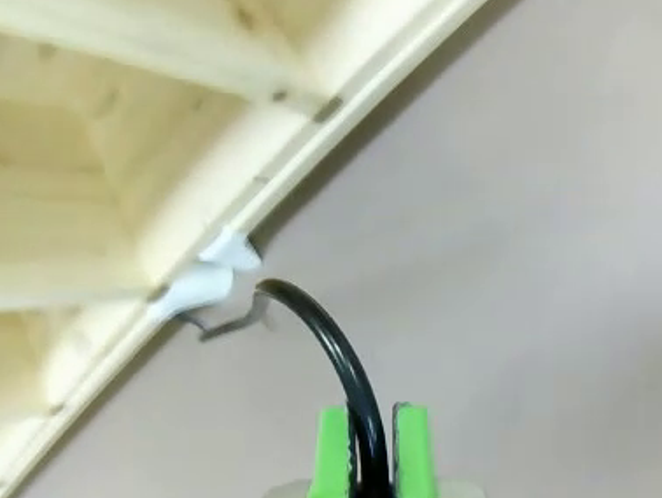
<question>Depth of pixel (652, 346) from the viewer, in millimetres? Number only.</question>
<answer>323</answer>
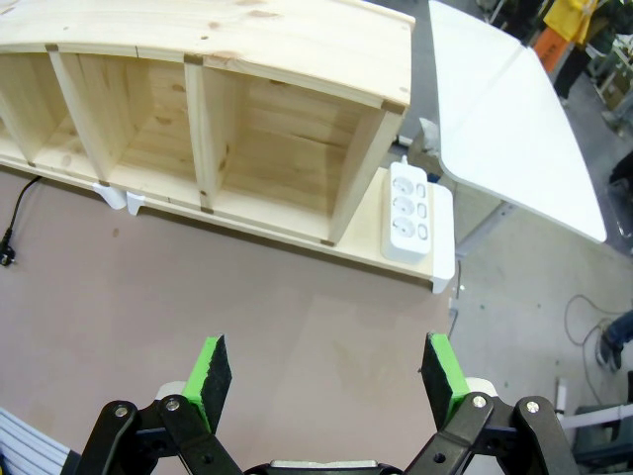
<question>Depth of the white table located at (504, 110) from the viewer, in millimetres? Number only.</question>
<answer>987</answer>
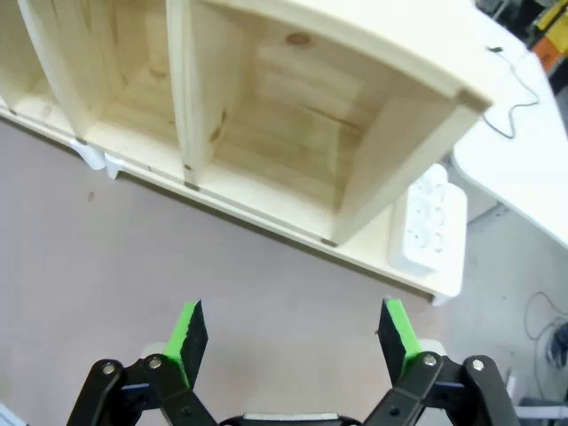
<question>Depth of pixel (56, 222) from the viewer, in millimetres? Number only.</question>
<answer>398</answer>
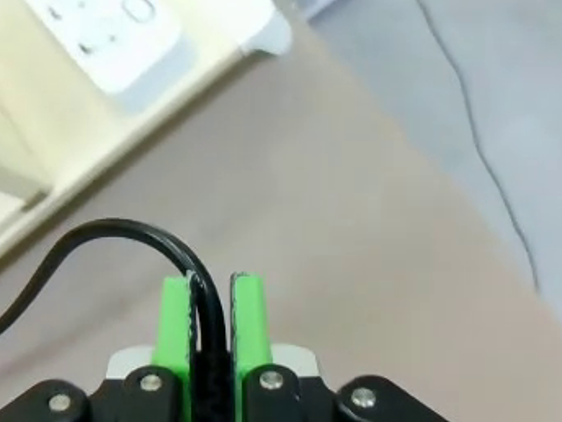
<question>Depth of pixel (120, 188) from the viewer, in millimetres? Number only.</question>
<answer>444</answer>
